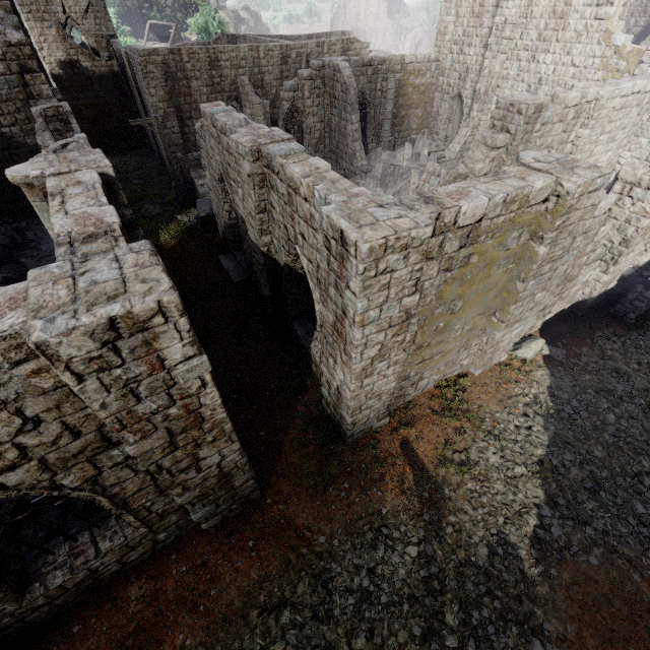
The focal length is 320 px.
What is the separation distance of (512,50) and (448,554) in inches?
1062

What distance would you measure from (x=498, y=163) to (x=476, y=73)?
49.7ft

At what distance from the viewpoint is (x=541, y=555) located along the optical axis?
6773 millimetres

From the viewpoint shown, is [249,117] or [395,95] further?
[395,95]

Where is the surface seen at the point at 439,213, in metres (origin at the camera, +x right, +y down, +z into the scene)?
(1.85, -1.80, 5.27)

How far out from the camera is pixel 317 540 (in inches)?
281

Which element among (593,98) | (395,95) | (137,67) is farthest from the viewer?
(395,95)

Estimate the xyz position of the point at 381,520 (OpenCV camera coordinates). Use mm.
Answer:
(1279, 4437, 7375)

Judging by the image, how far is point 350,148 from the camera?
2136 centimetres

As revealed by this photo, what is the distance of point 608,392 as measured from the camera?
9.58 metres

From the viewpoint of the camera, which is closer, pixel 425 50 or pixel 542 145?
pixel 542 145

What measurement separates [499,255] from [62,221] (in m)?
7.73

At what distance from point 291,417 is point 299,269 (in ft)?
14.0

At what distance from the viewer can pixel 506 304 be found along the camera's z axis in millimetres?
8289

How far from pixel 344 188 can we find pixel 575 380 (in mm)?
9322

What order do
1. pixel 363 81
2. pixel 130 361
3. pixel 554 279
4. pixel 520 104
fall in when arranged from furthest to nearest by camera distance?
pixel 363 81 → pixel 520 104 → pixel 554 279 → pixel 130 361

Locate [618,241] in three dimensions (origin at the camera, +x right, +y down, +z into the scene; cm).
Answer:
(922, -264, 1023)

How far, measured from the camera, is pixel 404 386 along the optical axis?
8.86 meters

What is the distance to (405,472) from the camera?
8125 mm

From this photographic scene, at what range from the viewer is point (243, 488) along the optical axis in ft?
22.6

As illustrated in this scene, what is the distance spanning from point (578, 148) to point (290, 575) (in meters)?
19.0

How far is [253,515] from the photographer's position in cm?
757

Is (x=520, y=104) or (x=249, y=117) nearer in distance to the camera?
(x=520, y=104)
